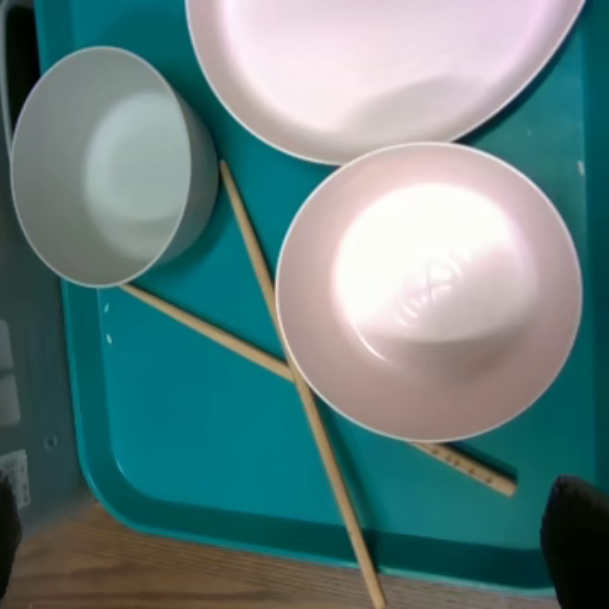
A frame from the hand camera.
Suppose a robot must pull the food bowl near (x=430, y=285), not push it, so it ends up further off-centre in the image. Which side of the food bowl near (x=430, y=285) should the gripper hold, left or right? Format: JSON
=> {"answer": "right"}
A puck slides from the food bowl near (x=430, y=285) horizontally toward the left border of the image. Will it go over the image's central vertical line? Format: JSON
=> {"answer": "yes"}
